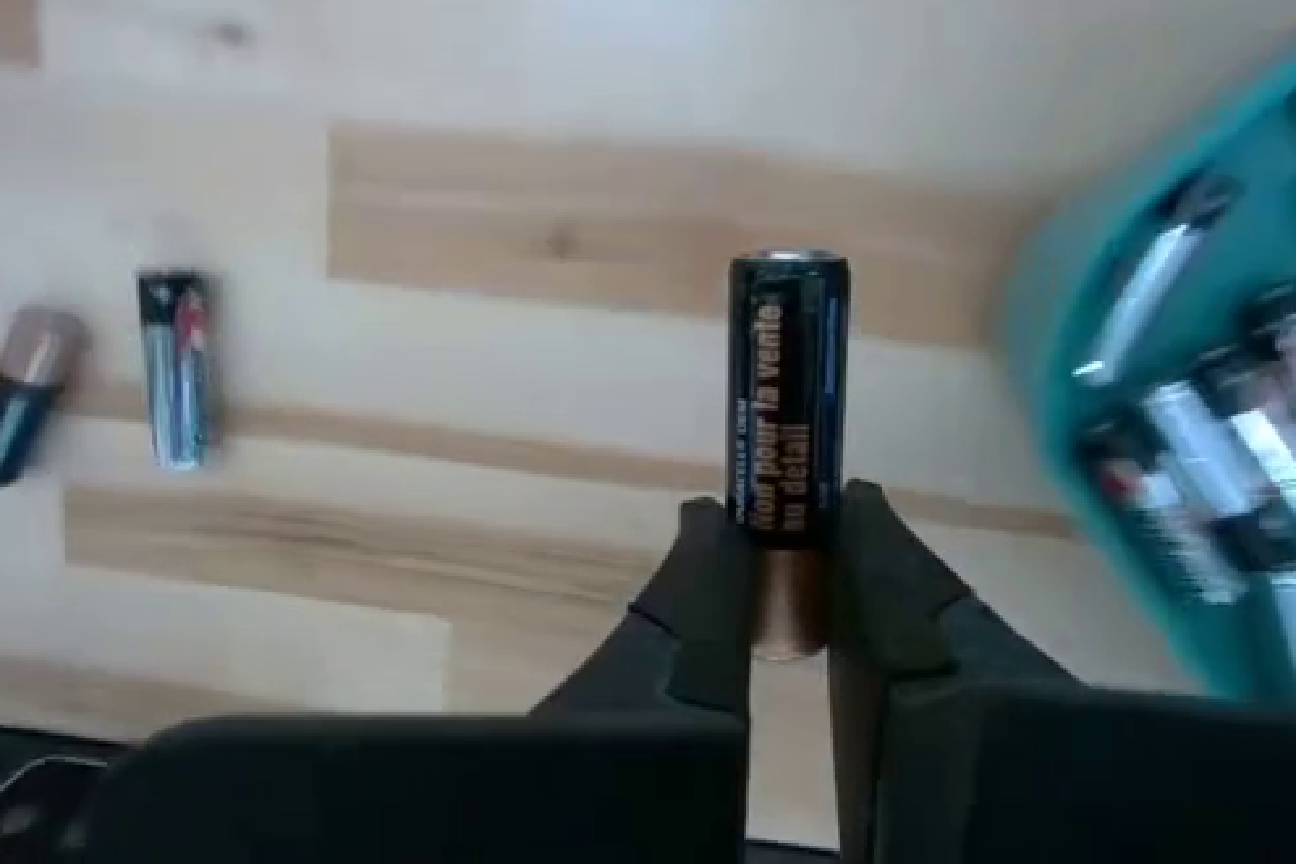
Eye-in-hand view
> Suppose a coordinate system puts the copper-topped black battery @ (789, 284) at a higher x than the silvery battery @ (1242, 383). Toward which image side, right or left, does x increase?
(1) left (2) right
(1)
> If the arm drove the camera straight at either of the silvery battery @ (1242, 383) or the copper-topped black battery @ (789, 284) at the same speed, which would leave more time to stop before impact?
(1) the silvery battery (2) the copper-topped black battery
(1)
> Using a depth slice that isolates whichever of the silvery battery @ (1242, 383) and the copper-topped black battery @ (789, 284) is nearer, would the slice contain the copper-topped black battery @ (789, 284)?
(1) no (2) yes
(2)
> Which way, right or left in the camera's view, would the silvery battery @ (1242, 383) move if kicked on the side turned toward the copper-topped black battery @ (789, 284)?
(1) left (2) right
(2)
